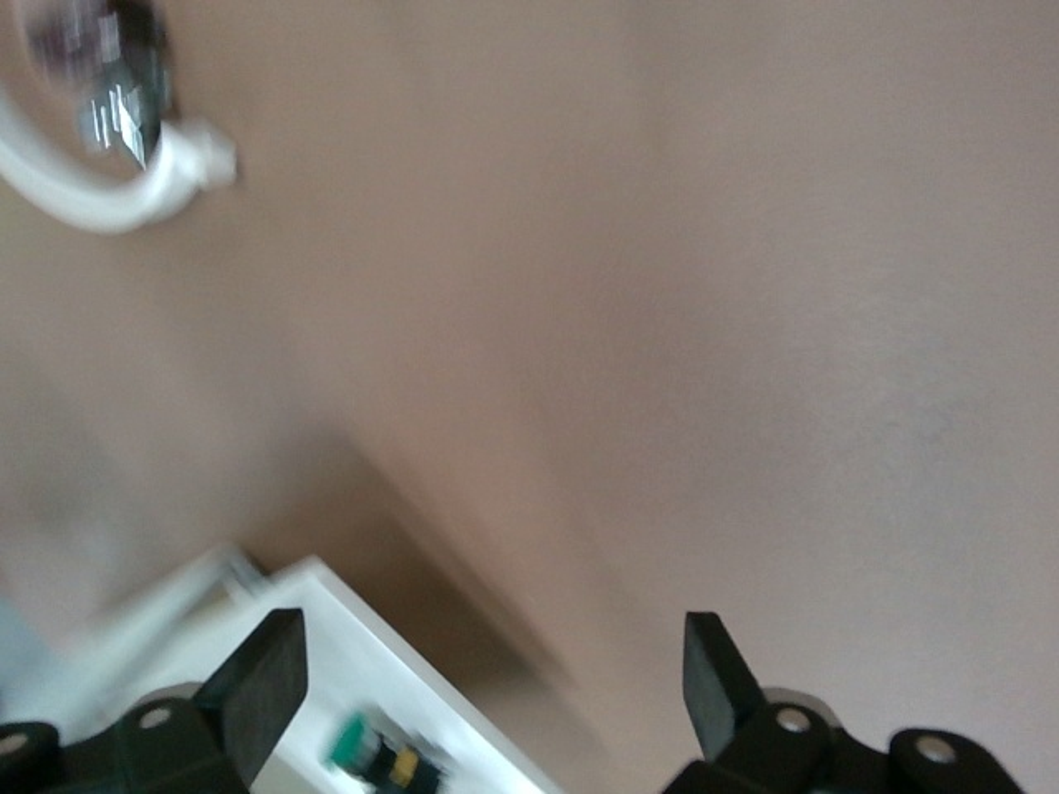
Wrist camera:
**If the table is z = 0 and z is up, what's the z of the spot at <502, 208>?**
0.0 inches

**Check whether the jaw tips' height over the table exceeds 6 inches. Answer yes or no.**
yes

